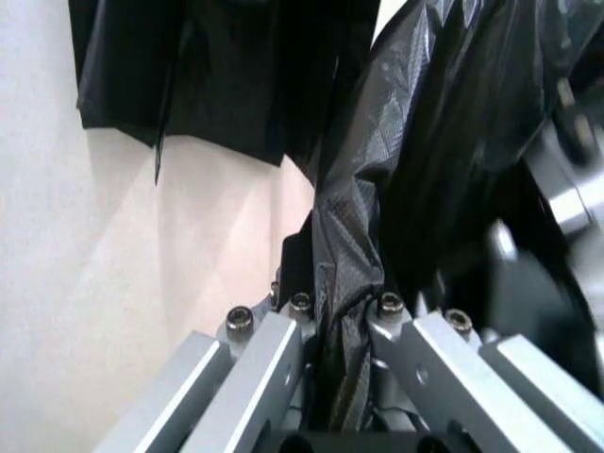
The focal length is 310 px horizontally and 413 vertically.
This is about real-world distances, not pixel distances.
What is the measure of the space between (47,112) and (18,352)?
7.98 inches

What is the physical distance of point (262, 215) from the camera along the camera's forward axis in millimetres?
418

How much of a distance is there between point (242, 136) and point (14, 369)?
31.4 centimetres

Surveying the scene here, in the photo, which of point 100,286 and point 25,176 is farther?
point 100,286

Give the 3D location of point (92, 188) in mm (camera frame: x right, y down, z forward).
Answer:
(-212, -31, 311)

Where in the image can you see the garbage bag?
(425, 142)

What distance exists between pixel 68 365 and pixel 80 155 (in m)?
0.195

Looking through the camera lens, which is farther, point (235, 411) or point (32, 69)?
point (32, 69)

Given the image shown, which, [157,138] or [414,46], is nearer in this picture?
[414,46]

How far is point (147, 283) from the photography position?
37.3 centimetres

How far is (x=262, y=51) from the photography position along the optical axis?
316 mm

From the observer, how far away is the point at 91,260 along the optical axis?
1.097 ft

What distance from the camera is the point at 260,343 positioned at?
78 millimetres

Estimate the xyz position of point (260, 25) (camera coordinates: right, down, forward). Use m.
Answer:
(-0.038, -0.152, 0.304)

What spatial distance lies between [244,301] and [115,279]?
169 mm

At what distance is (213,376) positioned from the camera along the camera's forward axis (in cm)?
7.8

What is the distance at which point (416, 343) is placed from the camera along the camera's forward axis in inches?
3.12

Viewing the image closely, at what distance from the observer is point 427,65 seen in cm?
10.9
